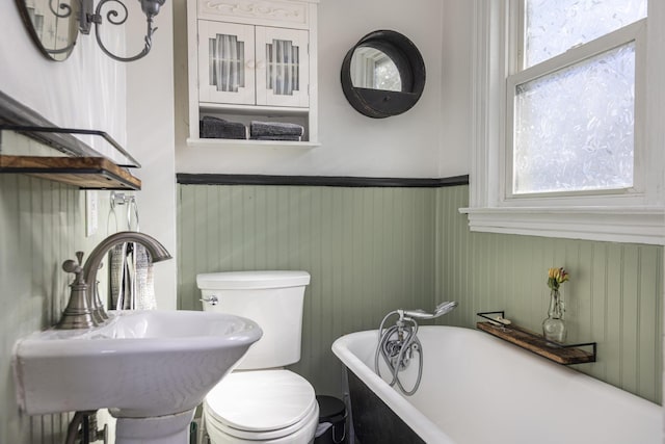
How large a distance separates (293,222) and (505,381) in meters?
1.23

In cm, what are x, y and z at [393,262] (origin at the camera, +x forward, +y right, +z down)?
(260, 34, 23)

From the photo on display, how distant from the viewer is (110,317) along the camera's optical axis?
1110 millimetres

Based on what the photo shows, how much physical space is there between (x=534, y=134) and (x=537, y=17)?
502 millimetres

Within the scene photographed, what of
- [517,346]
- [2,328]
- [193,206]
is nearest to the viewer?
[2,328]

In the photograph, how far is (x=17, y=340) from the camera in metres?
0.79

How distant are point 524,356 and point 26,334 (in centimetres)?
168

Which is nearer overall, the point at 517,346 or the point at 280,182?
the point at 517,346

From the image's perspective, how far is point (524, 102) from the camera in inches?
82.0

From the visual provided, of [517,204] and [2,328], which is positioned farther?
[517,204]

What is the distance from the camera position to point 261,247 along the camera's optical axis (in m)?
2.38

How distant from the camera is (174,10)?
7.32ft

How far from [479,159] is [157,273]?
63.0 inches

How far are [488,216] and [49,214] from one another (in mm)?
1770

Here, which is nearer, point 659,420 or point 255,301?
point 659,420

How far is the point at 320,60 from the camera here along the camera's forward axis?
245cm

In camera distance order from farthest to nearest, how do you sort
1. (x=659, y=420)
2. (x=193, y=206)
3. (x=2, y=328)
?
(x=193, y=206)
(x=659, y=420)
(x=2, y=328)

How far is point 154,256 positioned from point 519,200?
1.61 m

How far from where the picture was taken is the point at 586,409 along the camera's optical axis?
1537 millimetres

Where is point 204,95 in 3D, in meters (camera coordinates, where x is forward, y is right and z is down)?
(2.13, -0.59, -0.58)

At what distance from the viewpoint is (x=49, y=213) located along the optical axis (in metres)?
0.94

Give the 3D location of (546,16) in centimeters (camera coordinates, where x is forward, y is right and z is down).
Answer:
(196, 90, -86)

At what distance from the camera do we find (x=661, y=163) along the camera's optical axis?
55.7 inches
